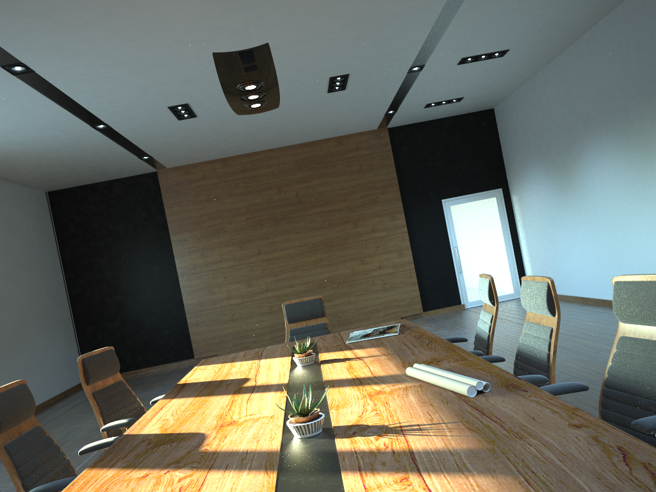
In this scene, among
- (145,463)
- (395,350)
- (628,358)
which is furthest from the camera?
(395,350)

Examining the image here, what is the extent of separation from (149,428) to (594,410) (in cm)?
310

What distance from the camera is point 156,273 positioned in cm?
1075

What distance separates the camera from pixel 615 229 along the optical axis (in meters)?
7.66

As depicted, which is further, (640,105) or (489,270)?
(489,270)

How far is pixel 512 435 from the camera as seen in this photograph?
171cm

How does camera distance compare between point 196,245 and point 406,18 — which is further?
point 196,245

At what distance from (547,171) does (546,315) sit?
23.0ft

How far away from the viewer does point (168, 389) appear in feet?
27.8

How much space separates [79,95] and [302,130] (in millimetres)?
4262

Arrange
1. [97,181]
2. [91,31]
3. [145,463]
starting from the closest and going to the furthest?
1. [145,463]
2. [91,31]
3. [97,181]

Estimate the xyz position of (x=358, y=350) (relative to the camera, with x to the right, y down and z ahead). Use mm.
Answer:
(204, 522, 3801)

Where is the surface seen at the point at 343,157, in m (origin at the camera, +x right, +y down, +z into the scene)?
(0.30, -2.17, 10.79)

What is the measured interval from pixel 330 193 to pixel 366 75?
3.55 meters

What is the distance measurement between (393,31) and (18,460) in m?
5.34

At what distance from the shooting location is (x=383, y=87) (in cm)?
814

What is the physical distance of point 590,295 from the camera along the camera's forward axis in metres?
8.69

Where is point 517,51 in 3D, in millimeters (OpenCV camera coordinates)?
(2563, -2988, 7683)

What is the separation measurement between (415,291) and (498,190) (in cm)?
255

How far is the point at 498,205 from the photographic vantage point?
434 inches

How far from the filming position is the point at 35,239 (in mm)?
9849

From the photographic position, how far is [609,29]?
6.93m

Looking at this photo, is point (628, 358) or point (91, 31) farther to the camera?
point (91, 31)
